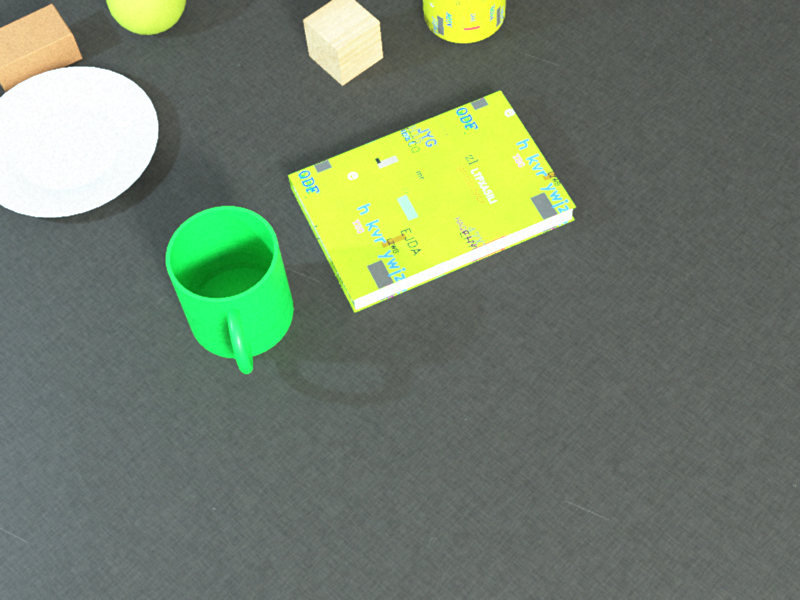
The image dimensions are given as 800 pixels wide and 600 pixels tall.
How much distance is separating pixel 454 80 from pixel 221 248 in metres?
0.284

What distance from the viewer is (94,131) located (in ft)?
3.857

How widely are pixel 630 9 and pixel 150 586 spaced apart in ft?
2.251

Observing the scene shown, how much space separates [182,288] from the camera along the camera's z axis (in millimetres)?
982

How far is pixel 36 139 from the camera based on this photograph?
1175mm

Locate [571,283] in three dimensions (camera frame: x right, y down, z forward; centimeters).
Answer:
(14.3, -1.4, 107.2)

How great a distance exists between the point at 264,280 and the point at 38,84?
0.367 metres

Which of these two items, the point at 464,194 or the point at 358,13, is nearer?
the point at 464,194

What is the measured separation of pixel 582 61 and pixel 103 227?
461 millimetres

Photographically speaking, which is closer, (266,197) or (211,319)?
(211,319)

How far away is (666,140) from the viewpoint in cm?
114.0

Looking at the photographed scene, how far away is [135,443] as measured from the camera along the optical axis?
102.1 cm

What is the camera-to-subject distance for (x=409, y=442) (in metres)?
1.008

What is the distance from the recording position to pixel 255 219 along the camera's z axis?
3.329ft

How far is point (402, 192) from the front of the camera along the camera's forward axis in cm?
110.3

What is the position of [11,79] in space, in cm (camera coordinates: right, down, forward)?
(-36.2, -20.5, 119.6)
